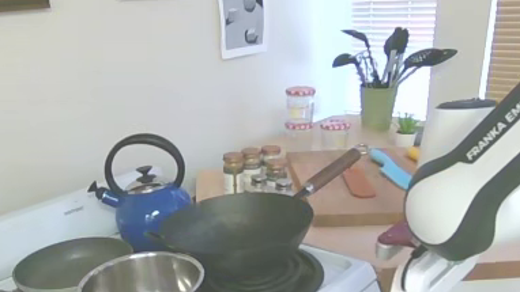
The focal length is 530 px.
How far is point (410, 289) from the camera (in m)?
0.619
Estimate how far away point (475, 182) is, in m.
0.473
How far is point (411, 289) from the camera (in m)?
0.618
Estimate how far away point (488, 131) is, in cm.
45.9
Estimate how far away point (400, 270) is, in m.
0.627
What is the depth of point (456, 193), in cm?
48.8
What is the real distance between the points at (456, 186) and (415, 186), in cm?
4.6
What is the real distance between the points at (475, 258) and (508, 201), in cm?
29.0
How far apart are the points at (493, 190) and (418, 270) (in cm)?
17.7
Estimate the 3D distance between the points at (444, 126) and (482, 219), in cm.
15.2
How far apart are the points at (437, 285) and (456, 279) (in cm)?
6.7
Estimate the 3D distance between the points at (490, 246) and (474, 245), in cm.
3.0
